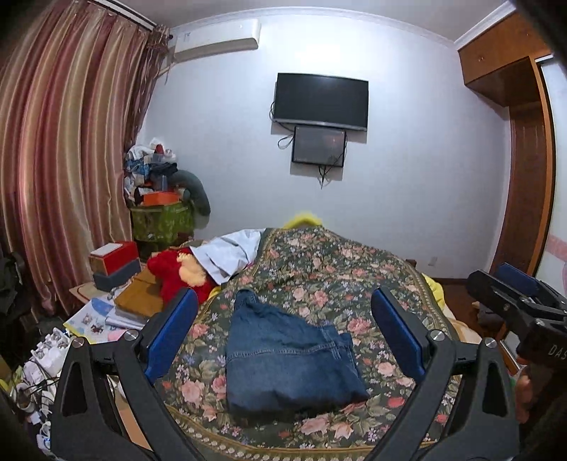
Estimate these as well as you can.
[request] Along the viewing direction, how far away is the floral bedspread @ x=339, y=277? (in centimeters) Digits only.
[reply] 74.0
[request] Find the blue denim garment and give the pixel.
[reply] x=283, y=358
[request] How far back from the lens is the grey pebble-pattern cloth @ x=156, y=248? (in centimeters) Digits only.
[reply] No grey pebble-pattern cloth visible
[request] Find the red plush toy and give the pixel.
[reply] x=173, y=271
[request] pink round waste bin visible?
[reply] No
